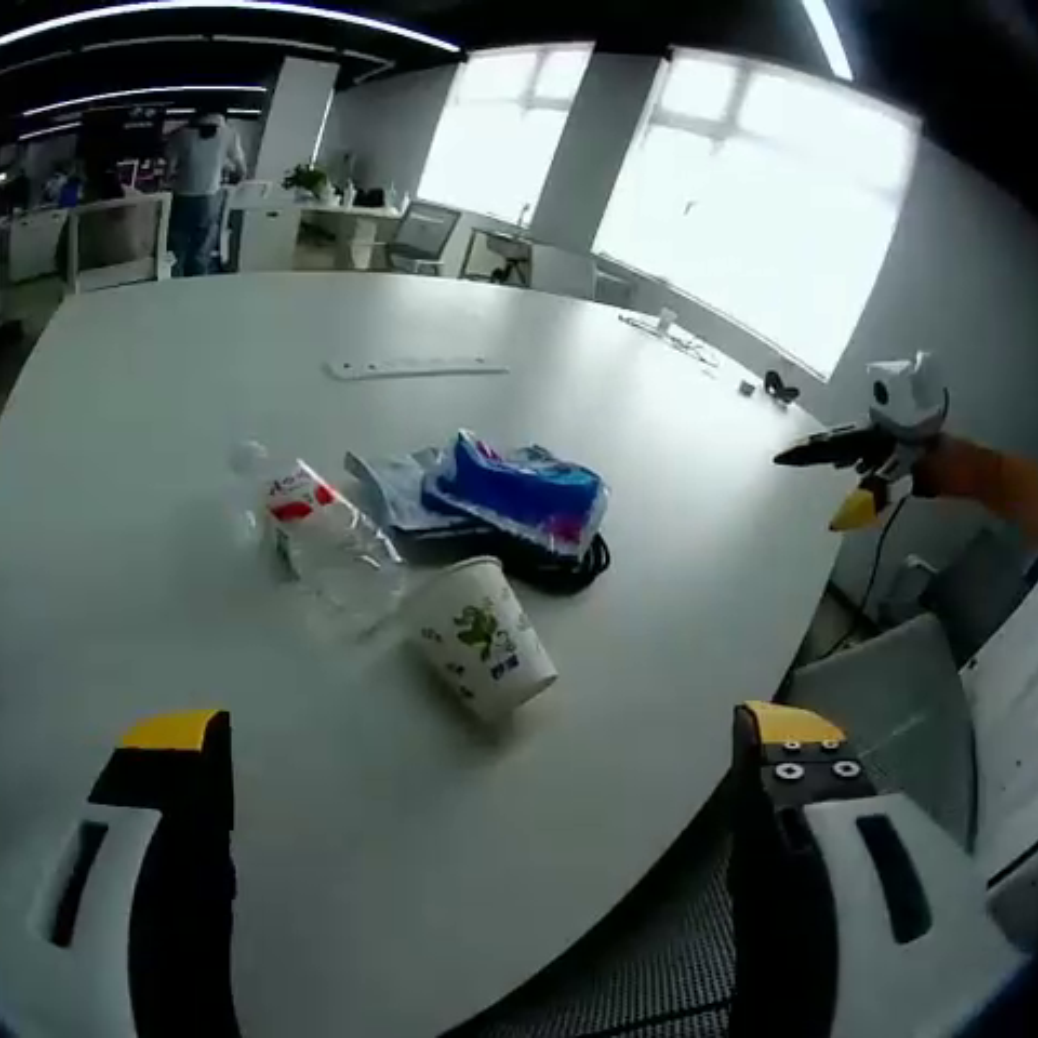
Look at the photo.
i need the depth for the paper cup at (472,628)
Tell me briefly.
Answer: The range from the camera to the paper cup at (472,628) is 244 millimeters.
how long the paper cup at (472,628) in real life
Tell me briefly.
Answer: The longest side of the paper cup at (472,628) is approximately 86 millimeters.
Ignore everything else; how wide is the paper cup at (472,628)? Tell me briefly.
Answer: The paper cup at (472,628) is roughly 61 millimeters across.
